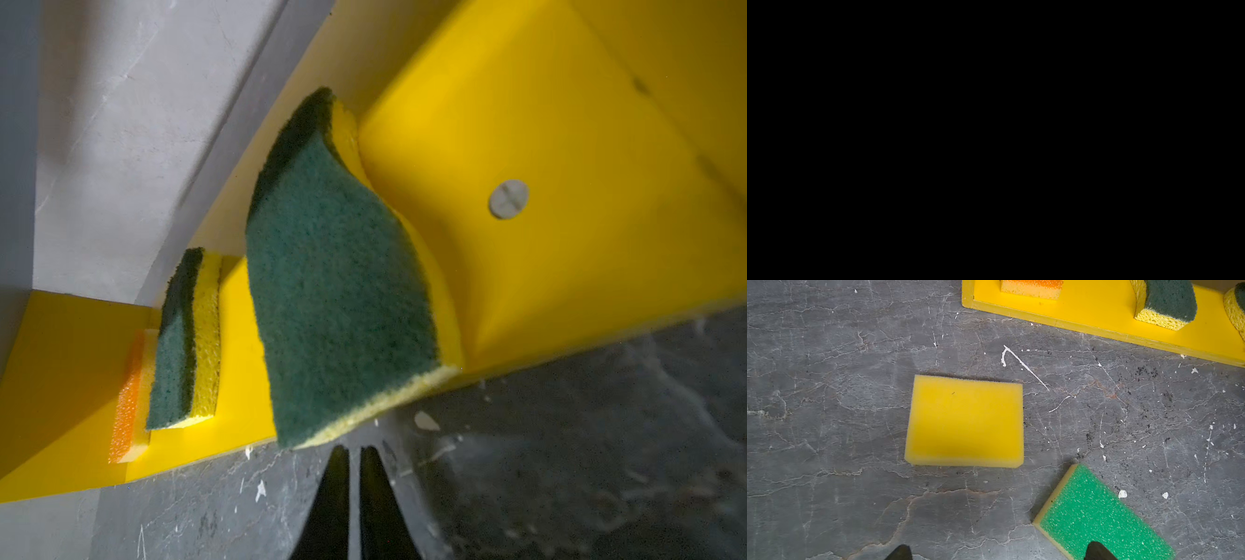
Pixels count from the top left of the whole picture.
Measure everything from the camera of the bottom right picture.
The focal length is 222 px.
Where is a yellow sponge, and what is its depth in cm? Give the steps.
Position in the image: (964, 422)
Endpoints: (909, 419), (1023, 427)
Apparent span = √((1023 − 909)² + (427 − 419)²) = 114 px
Real span ≈ 9.7 cm
Distance = focal length × real span / apparent span = 222 × 9.7 / 114 = 18.9 cm
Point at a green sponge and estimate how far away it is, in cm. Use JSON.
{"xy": [1105, 522], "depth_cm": 20.1}
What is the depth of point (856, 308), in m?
0.233
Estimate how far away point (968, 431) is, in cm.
18.9
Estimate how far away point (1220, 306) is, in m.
0.316
